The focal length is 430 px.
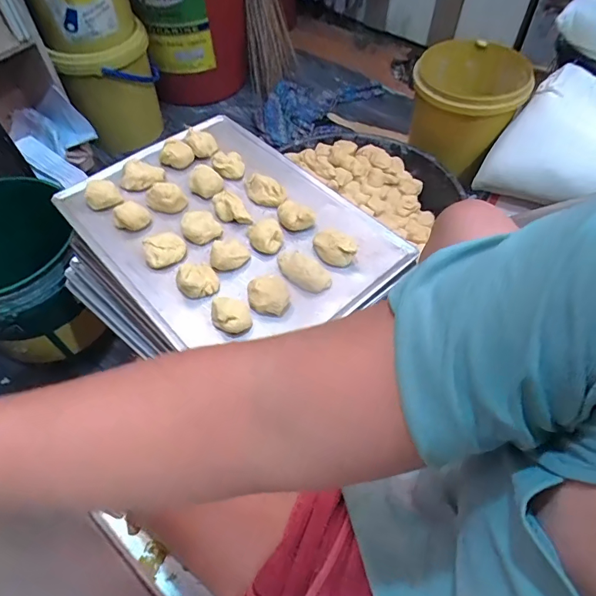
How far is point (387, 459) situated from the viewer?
8.95 inches

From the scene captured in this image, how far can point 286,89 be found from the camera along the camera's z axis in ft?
5.255

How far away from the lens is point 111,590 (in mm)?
314

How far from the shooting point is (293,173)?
70.0 cm

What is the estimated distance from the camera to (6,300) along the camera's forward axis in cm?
72.8

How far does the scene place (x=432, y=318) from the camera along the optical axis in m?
0.211

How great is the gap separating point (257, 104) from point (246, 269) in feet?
4.136

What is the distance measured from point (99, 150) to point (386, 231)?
1160 mm

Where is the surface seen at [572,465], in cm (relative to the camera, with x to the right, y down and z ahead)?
(12.0, 7.3, 18.8)

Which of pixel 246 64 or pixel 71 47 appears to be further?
pixel 246 64

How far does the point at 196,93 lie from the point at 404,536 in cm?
164.9

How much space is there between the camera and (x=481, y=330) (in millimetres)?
196

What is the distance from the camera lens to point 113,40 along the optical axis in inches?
46.53

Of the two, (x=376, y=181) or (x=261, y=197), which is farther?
(x=376, y=181)

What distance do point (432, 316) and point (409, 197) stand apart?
3.337ft

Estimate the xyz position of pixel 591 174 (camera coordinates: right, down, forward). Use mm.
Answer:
(713, -300, 1043)

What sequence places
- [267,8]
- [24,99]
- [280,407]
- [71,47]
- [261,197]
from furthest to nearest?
1. [267,8]
2. [24,99]
3. [71,47]
4. [261,197]
5. [280,407]

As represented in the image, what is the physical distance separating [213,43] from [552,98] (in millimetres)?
1110

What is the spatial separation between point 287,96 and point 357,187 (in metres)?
0.617

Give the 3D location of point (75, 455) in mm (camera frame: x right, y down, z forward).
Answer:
(-118, 84, 228)

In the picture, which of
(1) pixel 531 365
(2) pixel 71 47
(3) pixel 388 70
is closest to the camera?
(1) pixel 531 365

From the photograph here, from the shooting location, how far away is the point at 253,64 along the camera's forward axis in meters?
1.623

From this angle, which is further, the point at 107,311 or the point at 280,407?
the point at 107,311
